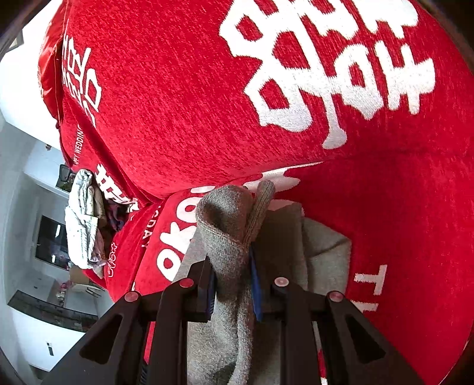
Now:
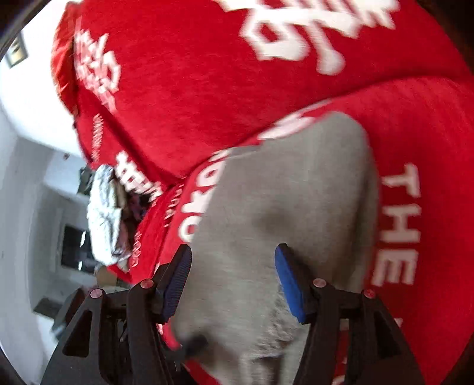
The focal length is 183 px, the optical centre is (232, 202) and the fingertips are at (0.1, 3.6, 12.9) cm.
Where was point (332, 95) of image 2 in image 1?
[327, 160]
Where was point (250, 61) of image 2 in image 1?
[244, 123]
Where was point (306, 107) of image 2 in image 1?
[295, 167]
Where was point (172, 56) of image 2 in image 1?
[158, 94]
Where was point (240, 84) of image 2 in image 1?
[229, 143]
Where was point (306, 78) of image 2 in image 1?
[303, 148]
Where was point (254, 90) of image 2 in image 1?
[242, 151]
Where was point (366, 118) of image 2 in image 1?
[355, 188]
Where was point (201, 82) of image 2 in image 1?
[186, 131]
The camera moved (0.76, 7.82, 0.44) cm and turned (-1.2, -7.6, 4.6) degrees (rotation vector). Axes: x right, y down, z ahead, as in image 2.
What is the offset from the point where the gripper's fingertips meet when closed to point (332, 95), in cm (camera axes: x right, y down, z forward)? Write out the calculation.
Match in image 1: (327, 160)
Lens distortion: too large to triangulate
Estimated depth ≈ 18.6 cm
Right of the camera ≈ 13.4 cm
Down from the camera ≈ -14.3 cm
Offset = (right, down, depth) - fingertips = (13.4, -14.3, 18.6) - (0.1, 3.6, 12.9) = (13.3, -17.9, 5.7) cm
Between the fingers? no
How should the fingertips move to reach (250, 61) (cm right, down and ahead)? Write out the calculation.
Match in image 1: (244, 123)
Lens distortion: too large to triangulate
Estimated depth ≈ 16.6 cm
Right of the camera ≈ 2.1 cm
Down from the camera ≈ -16.5 cm
Offset = (right, down, depth) - fingertips = (2.1, -16.5, 16.6) - (0.1, 3.6, 12.9) = (2.0, -20.1, 3.7) cm
Between the fingers? no
